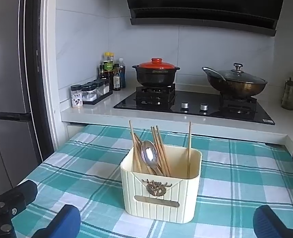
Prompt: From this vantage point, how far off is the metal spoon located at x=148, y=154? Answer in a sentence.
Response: I'd estimate 476 millimeters.

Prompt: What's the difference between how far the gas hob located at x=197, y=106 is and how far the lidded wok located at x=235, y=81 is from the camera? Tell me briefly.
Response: Estimated 147 millimeters.

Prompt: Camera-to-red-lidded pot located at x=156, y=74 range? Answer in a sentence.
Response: I'd say 1045 millimeters.

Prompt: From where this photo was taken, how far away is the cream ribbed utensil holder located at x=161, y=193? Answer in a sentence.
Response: It's 396 millimeters away.

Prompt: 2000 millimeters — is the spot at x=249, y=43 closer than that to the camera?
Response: yes

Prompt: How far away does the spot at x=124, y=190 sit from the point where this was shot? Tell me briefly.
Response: 429 millimeters or so.

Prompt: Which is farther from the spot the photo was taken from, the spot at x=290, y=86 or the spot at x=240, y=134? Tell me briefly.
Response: the spot at x=290, y=86

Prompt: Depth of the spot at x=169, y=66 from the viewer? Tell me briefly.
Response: About 1080 millimeters from the camera.

